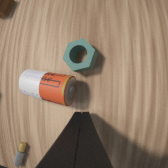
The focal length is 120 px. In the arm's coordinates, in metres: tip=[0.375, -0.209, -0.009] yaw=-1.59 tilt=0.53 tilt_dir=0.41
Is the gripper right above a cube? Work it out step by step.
Cube: pixel (1, 6)
Going straight down, the gripper lands at: (84, 112)
Error right in the image ≈ -0.128 m
Error up in the image ≈ 0.147 m
Image right, in the arm's axes = (cos(yaw), sin(yaw)) = (cos(-1.59), sin(-1.59)) = (-0.019, -1.000)
Image up, in the arm's axes = (-sin(yaw), cos(yaw)) = (1.000, -0.019)
Move = error right × image right + error up × image up = -0.128 × (-0.019, -1.000) + 0.147 × (1.000, -0.019) = (0.149, 0.125) m
Target = tip + move = (0.375, -0.209) + (0.149, 0.125) = (0.524, -0.084) m
Distance to move = √(0.149² + 0.125²) = 0.194 m
Lined up (within 0.02 m)? 0.194 ≥ 0.02, so no
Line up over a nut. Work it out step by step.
Nut: pixel (73, 52)
Going straight down, the gripper lands at: (84, 112)
Error right in the image ≈ -0.007 m
Error up in the image ≈ 0.055 m
Image right, in the arm's axes = (cos(yaw), sin(yaw)) = (cos(-1.59), sin(-1.59)) = (-0.019, -1.000)
Image up, in the arm's axes = (-sin(yaw), cos(yaw)) = (1.000, -0.019)
Move = error right × image right + error up × image up = -0.007 × (-0.019, -1.000) + 0.055 × (1.000, -0.019) = (0.055, 0.006) m
Target = tip + move = (0.375, -0.209) + (0.055, 0.006) = (0.430, -0.203) m
Distance to move = √(0.055² + 0.006²) = 0.055 m
Lined up before moving (within 0.02 m)? 0.055 ≥ 0.02, so no
